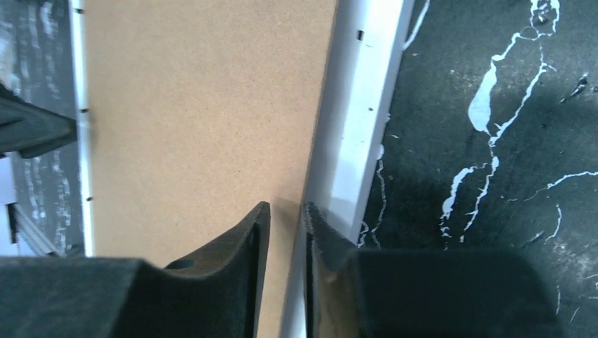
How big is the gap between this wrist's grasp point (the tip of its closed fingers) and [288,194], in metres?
0.027

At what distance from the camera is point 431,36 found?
135 mm

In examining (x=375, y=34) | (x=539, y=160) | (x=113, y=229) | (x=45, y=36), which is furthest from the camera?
(x=45, y=36)

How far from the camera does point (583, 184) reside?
4.47 inches

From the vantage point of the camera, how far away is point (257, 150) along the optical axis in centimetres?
18.6

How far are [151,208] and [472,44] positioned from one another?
266 millimetres

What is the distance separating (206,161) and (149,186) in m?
0.088

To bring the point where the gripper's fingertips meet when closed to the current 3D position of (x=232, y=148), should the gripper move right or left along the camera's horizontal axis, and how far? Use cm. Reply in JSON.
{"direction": "left", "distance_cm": 3.6}

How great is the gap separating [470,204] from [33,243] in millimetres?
762

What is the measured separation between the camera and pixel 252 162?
0.623 feet

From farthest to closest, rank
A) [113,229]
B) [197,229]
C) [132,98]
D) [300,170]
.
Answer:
[113,229] > [132,98] > [197,229] > [300,170]

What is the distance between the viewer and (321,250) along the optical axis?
0.279ft

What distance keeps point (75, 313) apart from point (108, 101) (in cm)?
32.2

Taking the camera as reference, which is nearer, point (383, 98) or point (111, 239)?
point (383, 98)

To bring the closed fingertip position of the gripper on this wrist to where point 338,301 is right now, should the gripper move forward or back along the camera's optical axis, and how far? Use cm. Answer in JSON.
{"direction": "back", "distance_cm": 9.9}

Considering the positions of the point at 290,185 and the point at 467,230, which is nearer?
the point at 467,230

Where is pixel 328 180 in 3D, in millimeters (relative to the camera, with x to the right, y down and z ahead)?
(16, 5, 168)

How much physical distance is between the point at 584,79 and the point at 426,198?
73 mm

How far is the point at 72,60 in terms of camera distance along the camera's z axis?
0.354m

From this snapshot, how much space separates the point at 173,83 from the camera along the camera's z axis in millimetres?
228

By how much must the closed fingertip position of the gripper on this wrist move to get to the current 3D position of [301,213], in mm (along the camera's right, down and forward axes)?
(9, 6, 24)

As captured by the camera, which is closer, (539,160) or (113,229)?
(539,160)

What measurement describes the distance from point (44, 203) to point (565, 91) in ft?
2.174

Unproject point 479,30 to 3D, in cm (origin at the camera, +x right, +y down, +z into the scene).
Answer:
(7.4, -5.8, 12.5)

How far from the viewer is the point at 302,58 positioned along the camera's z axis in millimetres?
160

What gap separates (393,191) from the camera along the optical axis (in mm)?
156

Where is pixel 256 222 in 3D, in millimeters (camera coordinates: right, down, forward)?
(-17, 20, 123)
